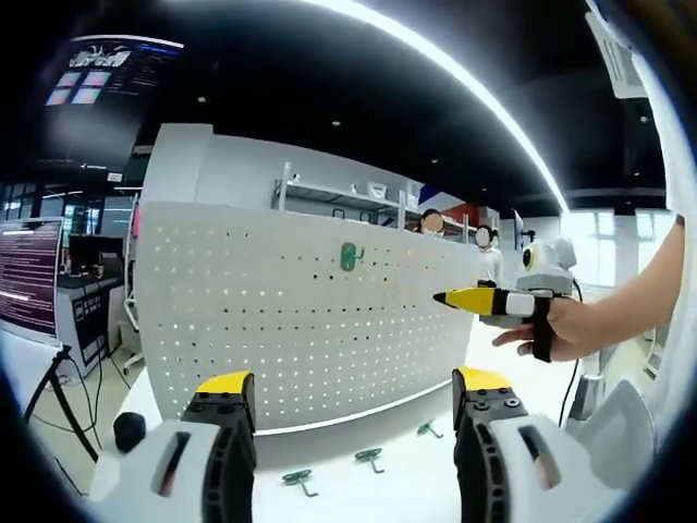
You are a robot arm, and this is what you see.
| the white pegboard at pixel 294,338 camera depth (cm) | 32.5 |
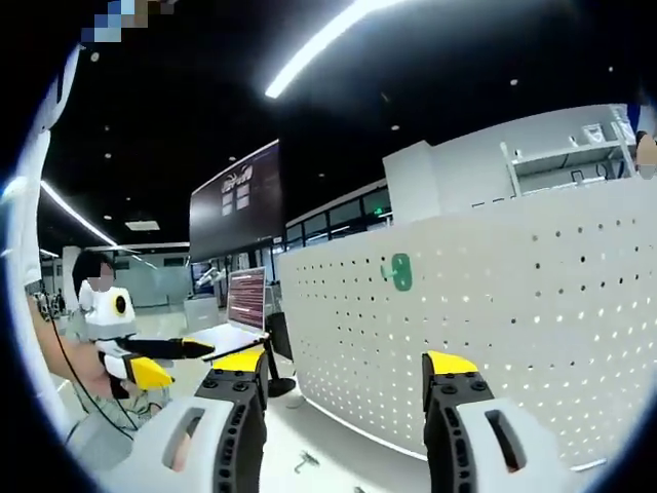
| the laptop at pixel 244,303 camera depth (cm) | 78.8 |
